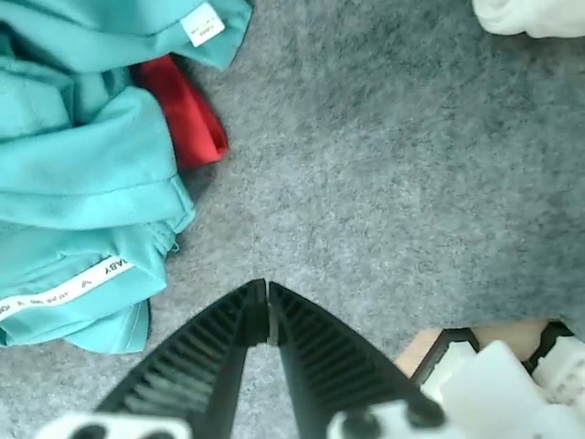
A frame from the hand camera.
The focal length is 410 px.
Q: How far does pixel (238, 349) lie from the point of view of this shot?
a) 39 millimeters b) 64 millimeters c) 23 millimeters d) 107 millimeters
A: d
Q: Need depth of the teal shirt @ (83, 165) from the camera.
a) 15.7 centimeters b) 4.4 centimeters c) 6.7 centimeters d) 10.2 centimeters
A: a
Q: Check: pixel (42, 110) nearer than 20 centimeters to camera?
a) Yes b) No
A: a
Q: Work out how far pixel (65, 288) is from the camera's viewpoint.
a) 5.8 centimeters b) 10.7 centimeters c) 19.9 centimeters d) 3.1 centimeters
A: c
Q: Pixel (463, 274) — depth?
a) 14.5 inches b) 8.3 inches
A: b
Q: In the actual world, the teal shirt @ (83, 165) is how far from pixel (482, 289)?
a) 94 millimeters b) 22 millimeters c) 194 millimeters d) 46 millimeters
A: c
